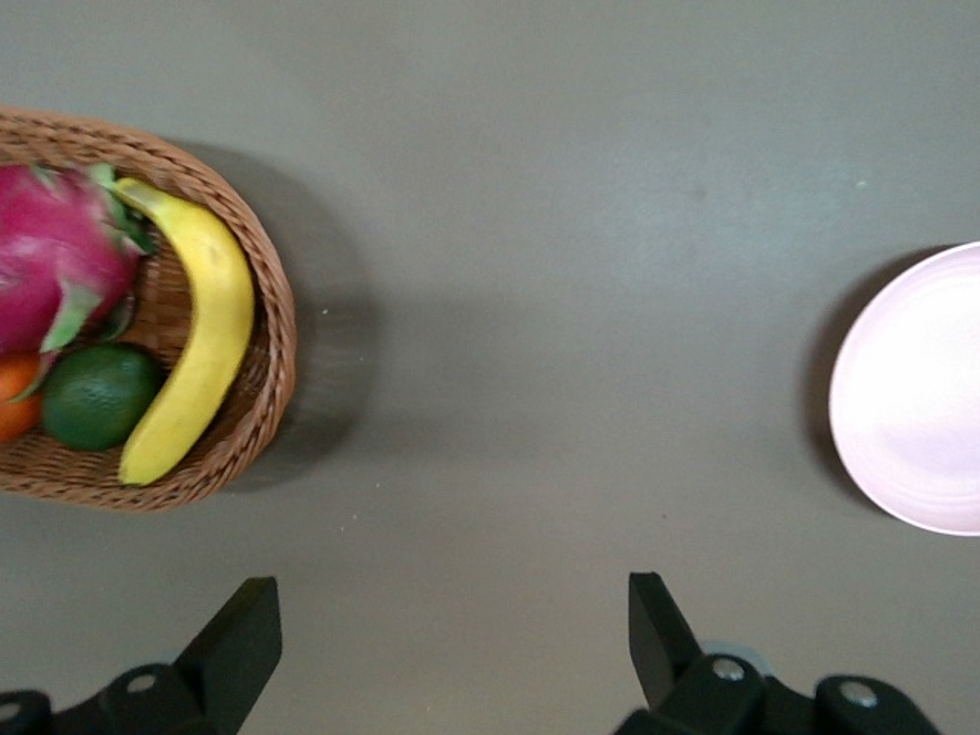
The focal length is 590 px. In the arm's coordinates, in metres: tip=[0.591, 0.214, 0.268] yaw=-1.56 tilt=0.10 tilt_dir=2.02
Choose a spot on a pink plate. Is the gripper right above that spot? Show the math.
Pink plate: pixel (907, 371)
Spot straight below the gripper: (507, 394)
Gap right in the picture ≈ 0.268 m
Gap up in the picture ≈ 0.018 m
Picture right, in the arm's axes = (cos(yaw), sin(yaw)) = (cos(-1.56), sin(-1.56)) = (0.011, -1.000)
Picture up, in the arm's axes = (-sin(yaw), cos(yaw)) = (1.000, 0.011)
Move = gap right × picture right + gap up × picture up = 0.268 × (0.011, -1.000) + 0.018 × (1.000, 0.011) = (0.021, -0.268) m
Goal = tip + move = (0.591, 0.214) + (0.021, -0.268) = (0.612, -0.054) m
Distance to move = √(0.021² + (-0.268)²) = 0.269 m
Lined up (within 0.02 m)? 0.269 ≥ 0.02, so no
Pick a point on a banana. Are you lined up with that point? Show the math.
Banana: pixel (189, 398)
Spot straight below the gripper: (507, 394)
Gap right in the picture ≈ -0.193 m
Gap up in the picture ≈ 0.013 m
Picture right, in the arm's axes = (cos(yaw), sin(yaw)) = (cos(-1.56), sin(-1.56)) = (0.011, -1.000)
Picture up, in the arm's axes = (-sin(yaw), cos(yaw)) = (1.000, 0.011)
Move = gap right × picture right + gap up × picture up = -0.193 × (0.011, -1.000) + 0.013 × (1.000, 0.011) = (0.011, 0.193) m
Goal = tip + move = (0.591, 0.214) + (0.011, 0.193) = (0.602, 0.407) m
Distance to move = √(0.011² + 0.193²) = 0.193 m
Lined up (within 0.02 m)? 0.193 ≥ 0.02, so no
